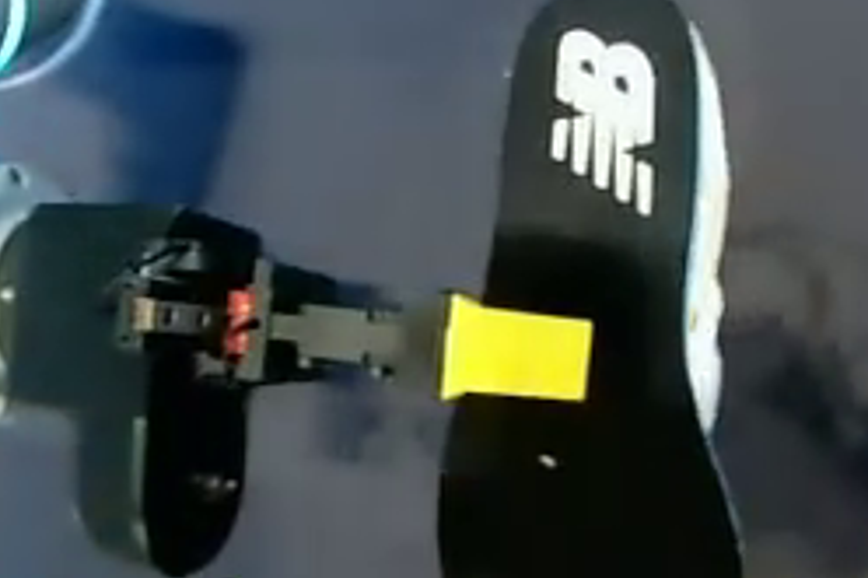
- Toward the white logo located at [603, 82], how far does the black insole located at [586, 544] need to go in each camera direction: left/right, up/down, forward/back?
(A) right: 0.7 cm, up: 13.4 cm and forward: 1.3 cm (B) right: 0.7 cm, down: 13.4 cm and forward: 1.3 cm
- A
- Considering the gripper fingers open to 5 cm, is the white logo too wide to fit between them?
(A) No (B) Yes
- A
